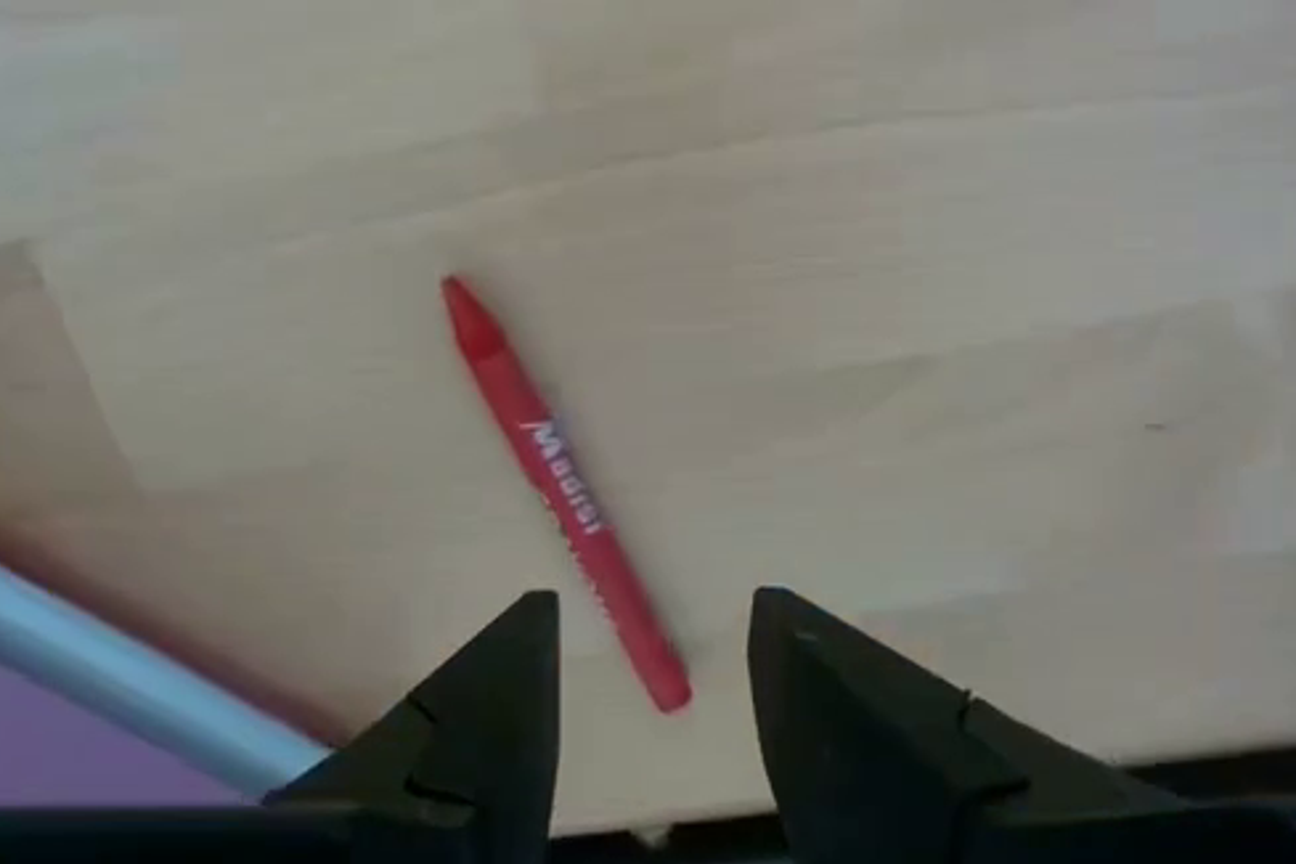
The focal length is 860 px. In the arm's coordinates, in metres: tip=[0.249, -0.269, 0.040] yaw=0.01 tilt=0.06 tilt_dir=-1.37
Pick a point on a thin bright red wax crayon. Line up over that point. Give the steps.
Thin bright red wax crayon: pixel (563, 496)
Where the gripper would land: (623, 483)
Gap right in the image: about -0.011 m
Gap up in the image: about -0.001 m
Image right, in the arm's axes = (cos(yaw), sin(yaw)) = (cos(0.01), sin(0.01)) = (1.000, 0.010)
Image up, in the arm's axes = (-sin(yaw), cos(yaw)) = (-0.010, 1.000)
Move = gap right * image right + gap up * image up = -0.011 * (1.000, 0.010) + (-0.001) * (-0.010, 1.000) = (-0.011, -0.001) m
New position = tip + move = (0.249, -0.269) + (-0.011, -0.001) = (0.238, -0.270) m
Distance to move = sqrt((-0.011)^2 + (-0.001)^2) = 0.011 m
Lined up before moving (within 0.02 m)? 0.011 < 0.02, so yes
